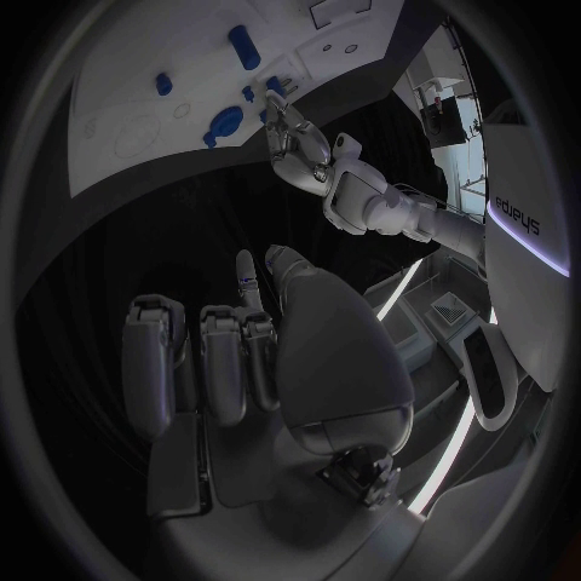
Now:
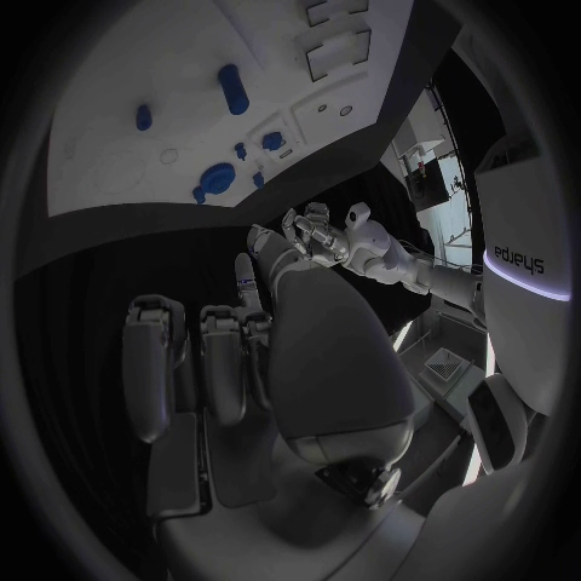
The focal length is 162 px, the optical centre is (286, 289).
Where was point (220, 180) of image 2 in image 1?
[230, 123]
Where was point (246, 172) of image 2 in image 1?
[253, 111]
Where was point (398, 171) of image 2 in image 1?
[413, 102]
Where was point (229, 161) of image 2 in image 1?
[237, 104]
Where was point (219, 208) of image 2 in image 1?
[229, 149]
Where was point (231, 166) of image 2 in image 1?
[239, 108]
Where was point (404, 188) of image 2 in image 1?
[419, 121]
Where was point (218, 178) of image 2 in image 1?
[227, 121]
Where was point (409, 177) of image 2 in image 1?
[425, 111]
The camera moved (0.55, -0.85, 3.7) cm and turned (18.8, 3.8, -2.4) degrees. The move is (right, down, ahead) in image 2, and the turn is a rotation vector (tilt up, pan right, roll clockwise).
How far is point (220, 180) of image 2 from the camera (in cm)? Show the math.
Same point in image 1: (230, 123)
Lens distortion: too large to triangulate
Depth by eye ~ 23.5 cm
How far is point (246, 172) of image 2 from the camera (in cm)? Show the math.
Same point in image 1: (253, 111)
Lens distortion: too large to triangulate
Depth by eye ~ 28.7 cm
